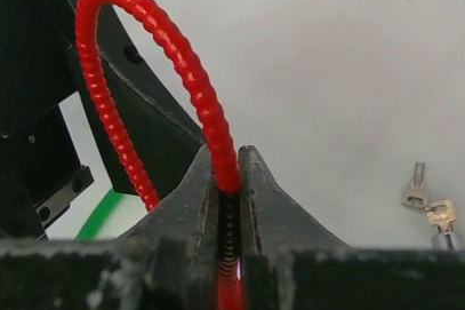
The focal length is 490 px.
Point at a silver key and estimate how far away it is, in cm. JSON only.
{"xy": [417, 191], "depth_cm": 37.3}
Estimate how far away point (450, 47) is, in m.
0.458
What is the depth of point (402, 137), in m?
0.406
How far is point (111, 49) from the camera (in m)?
0.187
